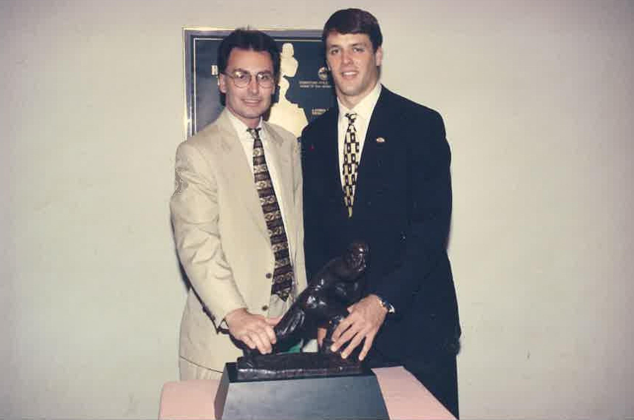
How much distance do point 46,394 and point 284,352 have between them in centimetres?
170

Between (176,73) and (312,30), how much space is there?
2.49 ft

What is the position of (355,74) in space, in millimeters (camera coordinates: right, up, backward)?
(151, 529, -2666)

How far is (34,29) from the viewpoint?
3.50 meters

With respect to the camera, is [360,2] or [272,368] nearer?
[272,368]

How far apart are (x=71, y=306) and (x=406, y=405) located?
2.18 meters

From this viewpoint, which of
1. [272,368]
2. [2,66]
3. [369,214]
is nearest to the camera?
[272,368]

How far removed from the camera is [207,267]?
2.44 m

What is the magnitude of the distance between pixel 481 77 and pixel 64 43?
87.8 inches

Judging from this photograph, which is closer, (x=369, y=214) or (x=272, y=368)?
(x=272, y=368)

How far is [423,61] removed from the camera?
146 inches

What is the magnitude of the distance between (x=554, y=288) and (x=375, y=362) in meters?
1.71

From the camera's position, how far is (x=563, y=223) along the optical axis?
3.88 metres

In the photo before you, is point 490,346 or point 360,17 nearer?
point 360,17

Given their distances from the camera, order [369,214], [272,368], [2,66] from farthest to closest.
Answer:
[2,66]
[369,214]
[272,368]

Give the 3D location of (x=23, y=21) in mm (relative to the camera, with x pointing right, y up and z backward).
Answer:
(-1505, 968, -3490)

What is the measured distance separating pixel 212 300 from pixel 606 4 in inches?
113

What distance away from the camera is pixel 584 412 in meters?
3.97

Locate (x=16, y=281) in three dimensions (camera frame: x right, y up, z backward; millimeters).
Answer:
(-1571, -373, -3562)

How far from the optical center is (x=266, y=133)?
286 centimetres

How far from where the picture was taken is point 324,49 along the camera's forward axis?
119 inches

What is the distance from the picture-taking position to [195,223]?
2.50 metres

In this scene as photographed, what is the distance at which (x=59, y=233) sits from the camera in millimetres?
3570
